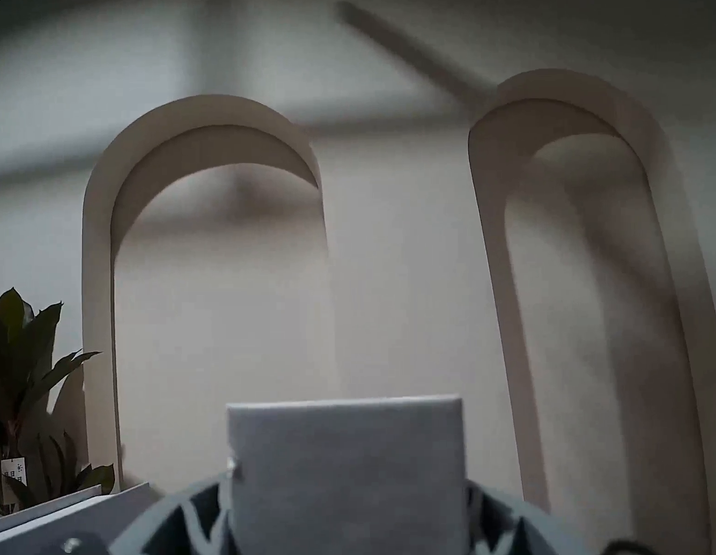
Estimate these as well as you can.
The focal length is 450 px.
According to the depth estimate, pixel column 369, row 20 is 1.68 meters from the camera.
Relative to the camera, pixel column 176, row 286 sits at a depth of 1.57 meters.
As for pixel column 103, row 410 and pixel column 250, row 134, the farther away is pixel column 250, row 134.
